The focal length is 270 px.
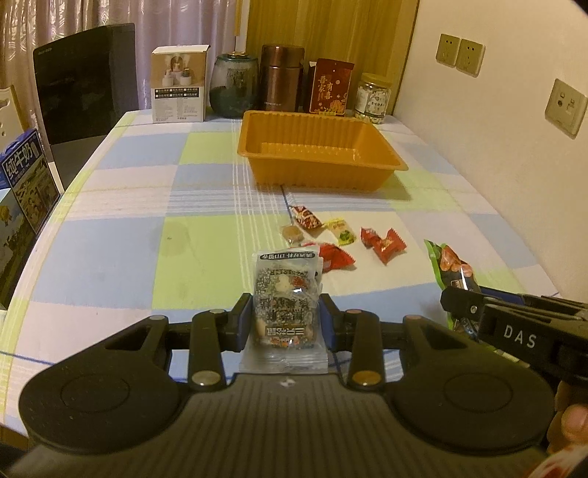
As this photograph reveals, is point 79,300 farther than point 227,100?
No

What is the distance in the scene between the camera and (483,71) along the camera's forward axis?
0.435m

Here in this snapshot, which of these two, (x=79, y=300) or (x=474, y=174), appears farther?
(x=474, y=174)

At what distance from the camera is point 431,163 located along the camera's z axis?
23.36 inches

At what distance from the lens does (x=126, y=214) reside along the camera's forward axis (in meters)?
0.345

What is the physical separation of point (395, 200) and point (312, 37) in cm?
52.9

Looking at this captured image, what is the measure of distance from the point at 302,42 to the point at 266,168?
19.25 inches

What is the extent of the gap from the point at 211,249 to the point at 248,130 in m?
0.233

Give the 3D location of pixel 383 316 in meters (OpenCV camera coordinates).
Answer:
(0.105, 0.091, 0.276)

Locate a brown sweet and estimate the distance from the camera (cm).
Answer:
(291, 234), 34.7 cm

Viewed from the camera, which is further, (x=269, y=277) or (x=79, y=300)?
(x=79, y=300)

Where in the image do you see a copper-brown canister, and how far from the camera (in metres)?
(281, 79), 0.609 metres

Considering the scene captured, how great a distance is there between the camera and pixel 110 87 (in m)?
0.631

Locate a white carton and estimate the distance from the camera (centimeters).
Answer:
(179, 85), 53.4 centimeters

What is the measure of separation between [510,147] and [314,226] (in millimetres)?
475

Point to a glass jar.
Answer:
[232, 86]

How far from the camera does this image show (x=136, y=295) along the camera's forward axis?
25.7cm

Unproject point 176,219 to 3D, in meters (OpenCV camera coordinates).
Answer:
(-0.149, -0.017, 0.352)

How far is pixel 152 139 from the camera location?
0.521 metres

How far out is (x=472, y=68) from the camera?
46.1 centimetres

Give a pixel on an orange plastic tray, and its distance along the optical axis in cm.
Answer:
(257, 125), 52.6 cm

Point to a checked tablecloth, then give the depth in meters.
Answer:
(129, 191), 0.383 meters

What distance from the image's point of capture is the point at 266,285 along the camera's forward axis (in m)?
0.153
